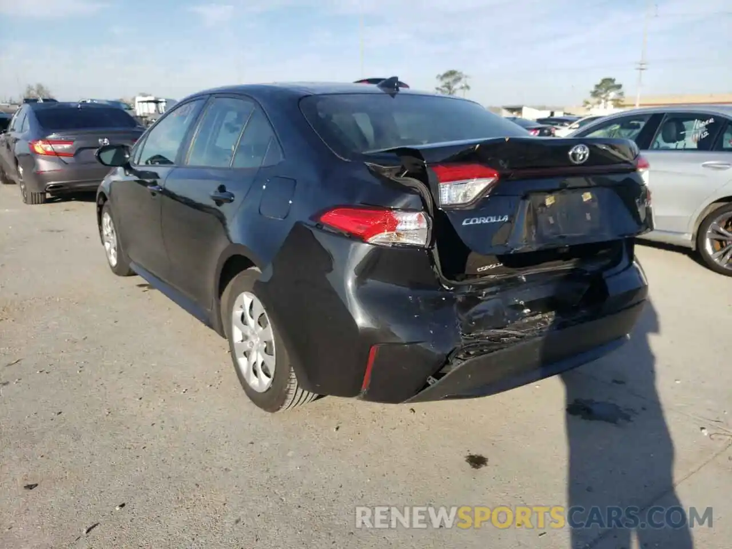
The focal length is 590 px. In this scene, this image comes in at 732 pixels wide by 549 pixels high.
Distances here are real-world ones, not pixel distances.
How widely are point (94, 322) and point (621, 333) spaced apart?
3.61 meters

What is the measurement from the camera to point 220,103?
3.59m

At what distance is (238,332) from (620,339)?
200 centimetres

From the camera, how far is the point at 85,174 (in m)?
9.20

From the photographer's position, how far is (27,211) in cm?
933

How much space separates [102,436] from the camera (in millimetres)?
2947

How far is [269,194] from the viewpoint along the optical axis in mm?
2807

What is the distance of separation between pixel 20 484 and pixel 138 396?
2.75ft

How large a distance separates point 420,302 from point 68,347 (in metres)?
2.76

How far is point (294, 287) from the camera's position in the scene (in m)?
2.61

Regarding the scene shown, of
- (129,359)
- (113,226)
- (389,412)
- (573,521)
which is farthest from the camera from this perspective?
(113,226)

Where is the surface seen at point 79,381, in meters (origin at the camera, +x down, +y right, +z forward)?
(0.63, -1.69, 3.51)

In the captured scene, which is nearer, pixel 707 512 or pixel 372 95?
pixel 707 512

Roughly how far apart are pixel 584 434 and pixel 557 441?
163 millimetres

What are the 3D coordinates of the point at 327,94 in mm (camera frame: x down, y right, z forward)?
(-959, -203, 3174)

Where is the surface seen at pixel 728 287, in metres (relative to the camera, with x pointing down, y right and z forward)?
(0.12, 3.25, 5.33)

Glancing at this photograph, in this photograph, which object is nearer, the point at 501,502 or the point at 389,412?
the point at 501,502

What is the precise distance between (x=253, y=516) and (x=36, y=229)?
6998 millimetres

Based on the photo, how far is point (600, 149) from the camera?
272 cm

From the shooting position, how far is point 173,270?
388cm

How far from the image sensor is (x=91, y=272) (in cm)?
575

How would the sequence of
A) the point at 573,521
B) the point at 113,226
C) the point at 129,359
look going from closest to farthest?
the point at 573,521
the point at 129,359
the point at 113,226

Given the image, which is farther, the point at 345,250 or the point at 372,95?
the point at 372,95
